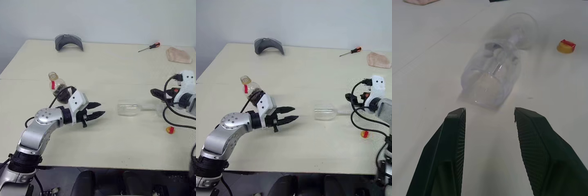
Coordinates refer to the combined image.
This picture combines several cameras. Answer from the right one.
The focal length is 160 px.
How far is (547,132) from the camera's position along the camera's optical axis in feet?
0.232

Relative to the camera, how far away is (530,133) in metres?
0.076

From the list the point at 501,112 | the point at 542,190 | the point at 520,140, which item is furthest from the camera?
the point at 501,112

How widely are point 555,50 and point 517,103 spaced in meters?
0.158

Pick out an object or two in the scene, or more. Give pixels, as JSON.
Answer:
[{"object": "bowl", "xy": [489, 77]}]

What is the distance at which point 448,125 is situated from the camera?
0.073m

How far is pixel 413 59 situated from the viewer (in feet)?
0.941

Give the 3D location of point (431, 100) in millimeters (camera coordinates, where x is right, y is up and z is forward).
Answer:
(-81, -3, 218)

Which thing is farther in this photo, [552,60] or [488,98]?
[552,60]

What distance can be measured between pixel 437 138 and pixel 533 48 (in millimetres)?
283

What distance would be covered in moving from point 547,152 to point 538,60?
24.7cm

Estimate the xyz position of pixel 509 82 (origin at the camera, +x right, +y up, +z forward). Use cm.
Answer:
(2.9, 2.3, 24.1)

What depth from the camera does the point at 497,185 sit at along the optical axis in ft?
0.382

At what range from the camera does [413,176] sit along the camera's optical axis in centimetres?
5.8

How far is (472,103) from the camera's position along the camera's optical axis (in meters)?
0.216

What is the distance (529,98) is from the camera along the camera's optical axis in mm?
225

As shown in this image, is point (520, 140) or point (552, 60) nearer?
point (520, 140)

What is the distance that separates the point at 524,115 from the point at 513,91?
149 millimetres
